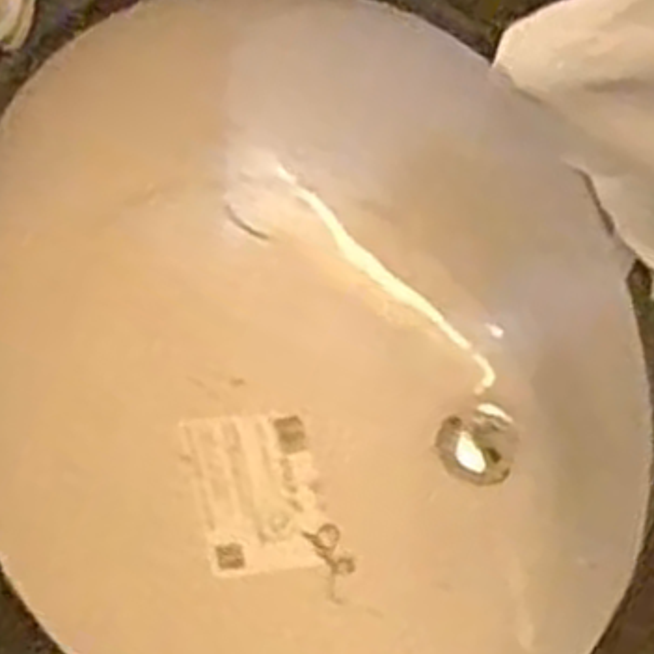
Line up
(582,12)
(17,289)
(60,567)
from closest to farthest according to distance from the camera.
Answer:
(582,12)
(60,567)
(17,289)

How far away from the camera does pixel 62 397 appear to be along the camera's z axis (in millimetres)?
844

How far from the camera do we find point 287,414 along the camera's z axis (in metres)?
0.86

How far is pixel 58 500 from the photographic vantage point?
80.8 cm

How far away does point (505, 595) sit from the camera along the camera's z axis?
829 mm

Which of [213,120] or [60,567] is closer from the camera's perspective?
[60,567]

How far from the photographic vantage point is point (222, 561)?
0.80 meters

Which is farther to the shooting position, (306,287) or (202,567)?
(306,287)

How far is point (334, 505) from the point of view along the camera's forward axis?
840 millimetres

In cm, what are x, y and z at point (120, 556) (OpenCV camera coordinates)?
(-11.7, 12.9, 79.5)

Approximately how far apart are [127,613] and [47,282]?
215 mm

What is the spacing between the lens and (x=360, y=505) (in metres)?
0.84

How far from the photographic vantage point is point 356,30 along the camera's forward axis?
881 mm

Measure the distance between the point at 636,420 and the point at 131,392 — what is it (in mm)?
309

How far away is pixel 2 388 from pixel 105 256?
10.4cm

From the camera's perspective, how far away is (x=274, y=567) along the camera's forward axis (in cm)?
80.7

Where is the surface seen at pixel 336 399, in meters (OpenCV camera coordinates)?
(0.006, 0.044, 0.864)

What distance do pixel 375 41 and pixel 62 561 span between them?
0.36 m

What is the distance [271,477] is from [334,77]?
0.809 ft

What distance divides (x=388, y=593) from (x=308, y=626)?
54mm

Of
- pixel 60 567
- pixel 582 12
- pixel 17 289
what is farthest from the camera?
pixel 17 289

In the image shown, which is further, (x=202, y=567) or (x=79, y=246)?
(x=79, y=246)

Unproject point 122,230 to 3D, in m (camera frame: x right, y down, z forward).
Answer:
(-0.126, -0.059, 0.885)
